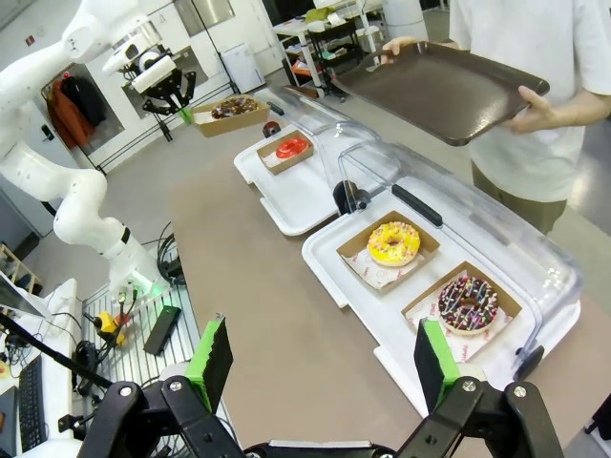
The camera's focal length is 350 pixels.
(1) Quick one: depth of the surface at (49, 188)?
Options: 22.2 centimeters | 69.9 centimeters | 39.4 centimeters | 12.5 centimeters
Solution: 69.9 centimeters
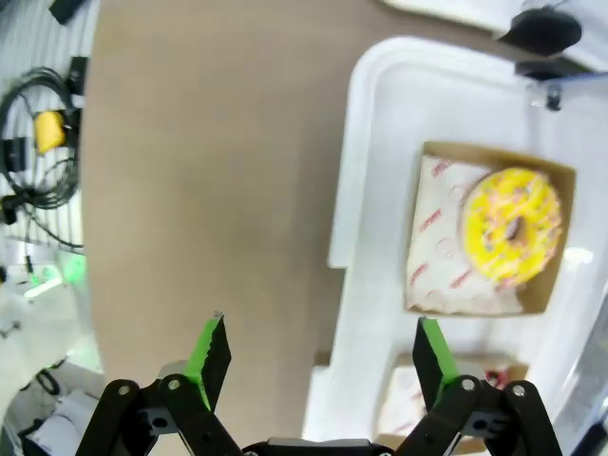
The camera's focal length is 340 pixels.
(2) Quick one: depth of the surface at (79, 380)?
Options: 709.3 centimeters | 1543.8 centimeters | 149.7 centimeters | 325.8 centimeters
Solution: 149.7 centimeters
